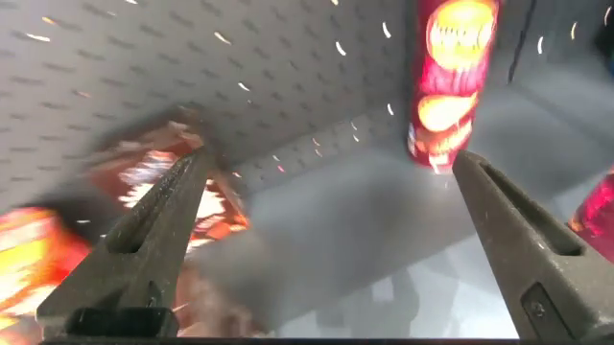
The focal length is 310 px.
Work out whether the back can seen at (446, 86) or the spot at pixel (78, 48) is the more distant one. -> the back can seen at (446, 86)
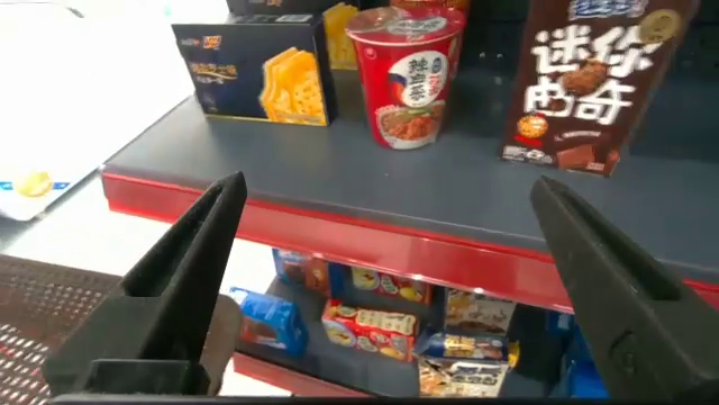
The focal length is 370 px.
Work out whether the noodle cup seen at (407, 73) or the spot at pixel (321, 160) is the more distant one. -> the spot at pixel (321, 160)
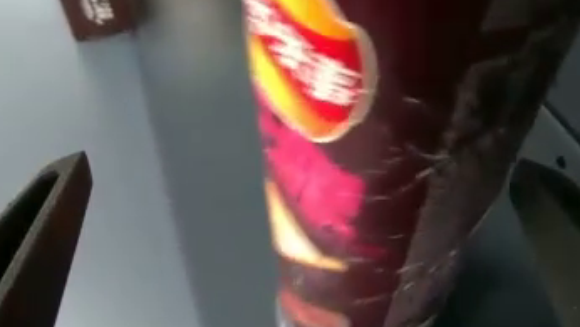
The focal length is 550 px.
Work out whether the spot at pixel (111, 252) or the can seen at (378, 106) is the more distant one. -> the spot at pixel (111, 252)
